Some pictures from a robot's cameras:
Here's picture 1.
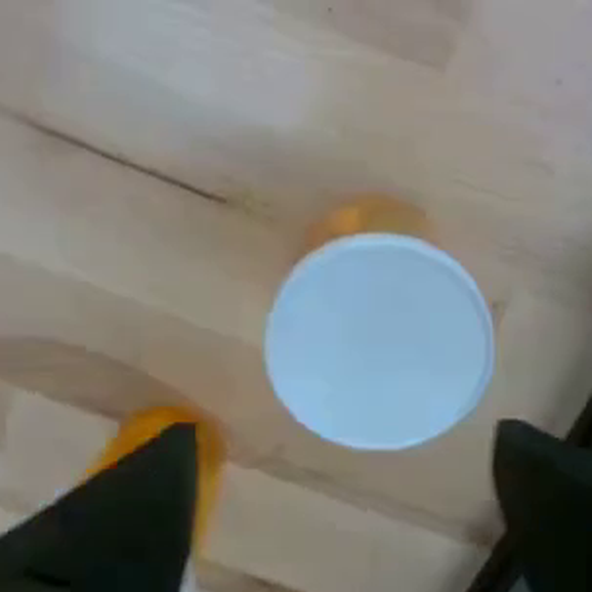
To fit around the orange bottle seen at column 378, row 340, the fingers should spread 4.5 centimetres.
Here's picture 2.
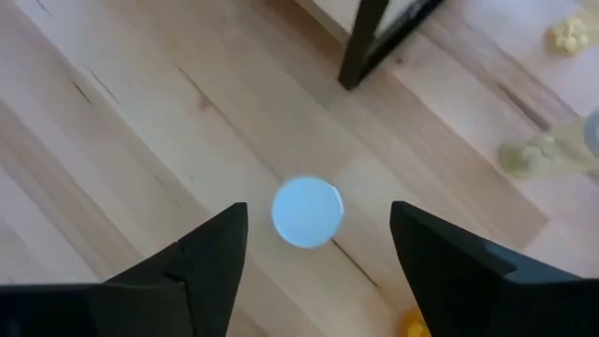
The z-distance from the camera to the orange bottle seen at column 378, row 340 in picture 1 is 12.7 centimetres.
